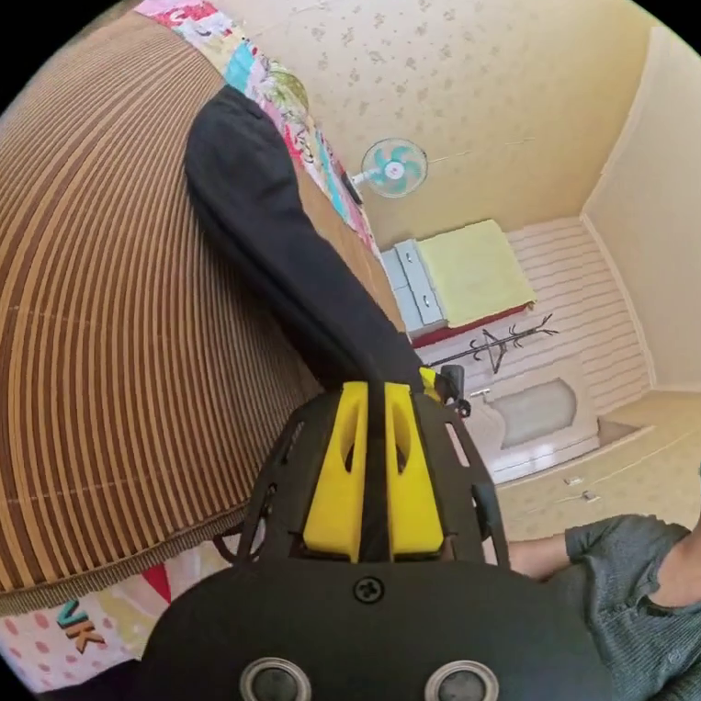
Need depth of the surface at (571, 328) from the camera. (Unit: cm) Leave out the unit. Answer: 280.1
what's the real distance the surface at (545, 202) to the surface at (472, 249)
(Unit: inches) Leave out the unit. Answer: 53.0
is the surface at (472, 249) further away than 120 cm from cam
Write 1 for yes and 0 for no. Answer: 1
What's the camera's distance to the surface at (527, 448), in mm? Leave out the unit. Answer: 2908
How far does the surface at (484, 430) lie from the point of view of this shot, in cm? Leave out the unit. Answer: 319.9
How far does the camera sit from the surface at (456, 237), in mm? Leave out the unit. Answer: 3146
